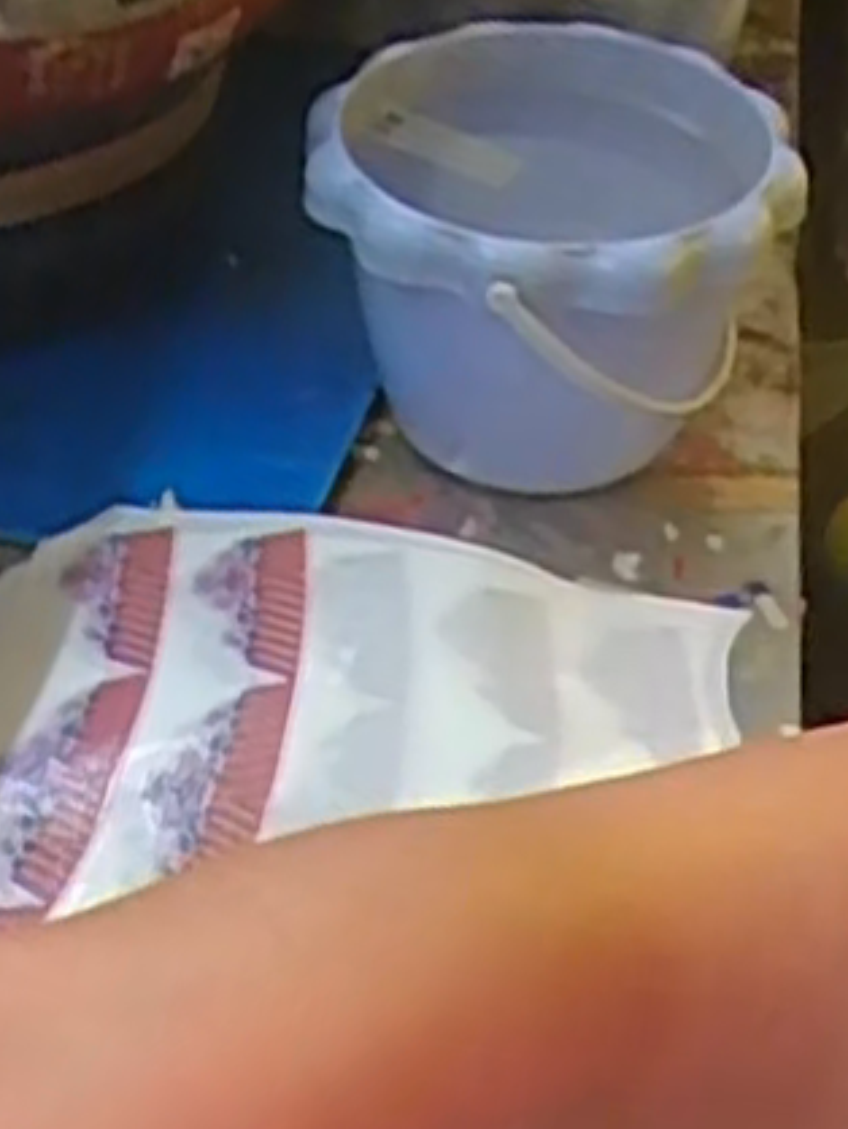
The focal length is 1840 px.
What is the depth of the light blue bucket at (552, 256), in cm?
64.0
